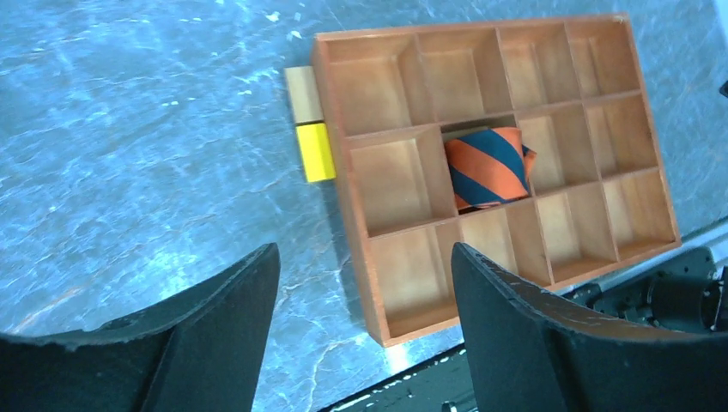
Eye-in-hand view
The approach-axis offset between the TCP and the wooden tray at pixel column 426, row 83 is 8 inches.
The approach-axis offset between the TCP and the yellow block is 7 inches.
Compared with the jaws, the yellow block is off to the left.
